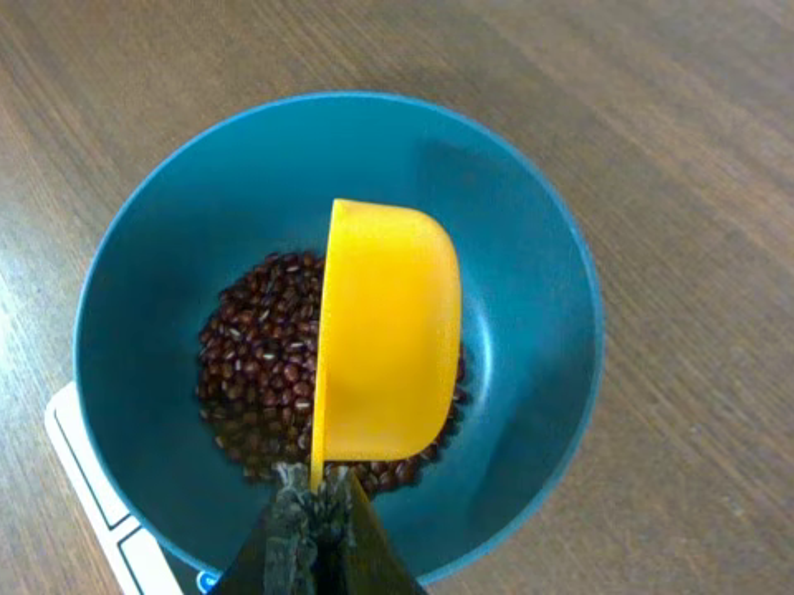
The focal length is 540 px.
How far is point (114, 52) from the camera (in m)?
0.368
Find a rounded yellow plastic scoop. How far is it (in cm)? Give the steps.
Position in the image: (387, 354)
Edge pixels: (381, 458), (398, 207)
Span in the image = √((398 − 381)² + (458 − 207)²) = 252 px
Real span ≈ 5.2 cm
Distance = focal length × real span / span in the image = 540 × 5.2 / 252 = 11.1 cm
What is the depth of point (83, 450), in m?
0.251
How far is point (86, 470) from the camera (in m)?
0.248
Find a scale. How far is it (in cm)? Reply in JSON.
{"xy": [153, 572], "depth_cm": 22.8}
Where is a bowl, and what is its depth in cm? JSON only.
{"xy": [229, 205], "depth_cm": 23.0}
